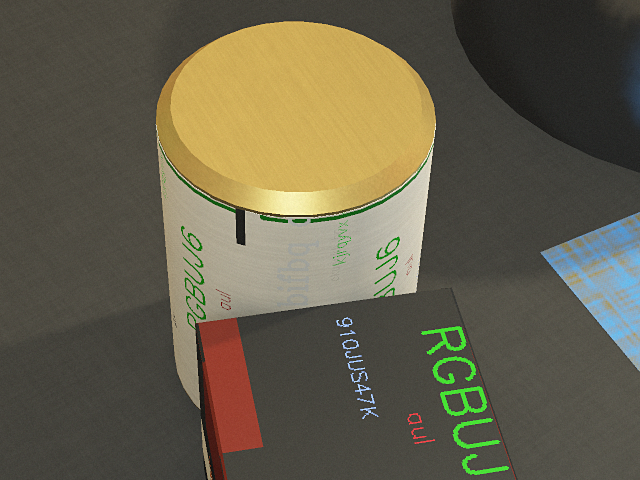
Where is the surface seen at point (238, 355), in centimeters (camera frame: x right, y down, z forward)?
(-2.1, 3.0, 36.7)

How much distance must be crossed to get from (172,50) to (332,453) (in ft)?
0.819

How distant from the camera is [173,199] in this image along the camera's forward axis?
375 mm

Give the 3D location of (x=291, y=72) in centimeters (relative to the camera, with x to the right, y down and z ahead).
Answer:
(-0.8, -4.5, 38.3)

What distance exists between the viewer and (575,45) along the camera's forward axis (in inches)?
19.37

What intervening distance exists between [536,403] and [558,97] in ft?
0.404

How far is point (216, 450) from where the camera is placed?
1.168 feet

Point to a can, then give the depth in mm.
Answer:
(289, 176), 356 mm

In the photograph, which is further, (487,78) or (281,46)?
(487,78)

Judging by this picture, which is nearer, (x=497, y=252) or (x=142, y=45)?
(x=497, y=252)

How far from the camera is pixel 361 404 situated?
14.10 inches

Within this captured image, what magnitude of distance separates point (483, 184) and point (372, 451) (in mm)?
183

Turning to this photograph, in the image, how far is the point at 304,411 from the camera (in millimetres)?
356

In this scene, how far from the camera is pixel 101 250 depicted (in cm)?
48.5

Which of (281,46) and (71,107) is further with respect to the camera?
(71,107)

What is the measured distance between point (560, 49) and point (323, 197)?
176mm

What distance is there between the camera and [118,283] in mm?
475

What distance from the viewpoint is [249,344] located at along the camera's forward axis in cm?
37.0
